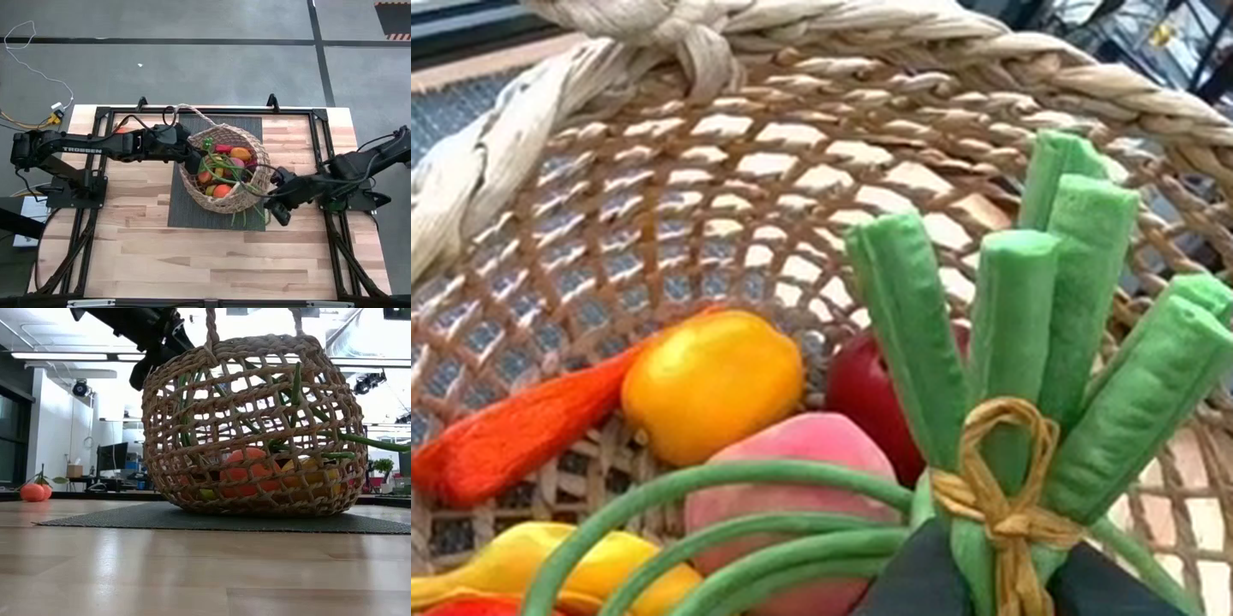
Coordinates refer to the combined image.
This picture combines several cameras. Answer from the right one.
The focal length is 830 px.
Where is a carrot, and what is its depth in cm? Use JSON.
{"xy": [531, 435], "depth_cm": 27.3}
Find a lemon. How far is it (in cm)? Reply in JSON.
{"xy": [713, 376], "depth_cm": 29.3}
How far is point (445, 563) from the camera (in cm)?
25.4
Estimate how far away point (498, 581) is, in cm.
23.0
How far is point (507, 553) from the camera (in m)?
0.234
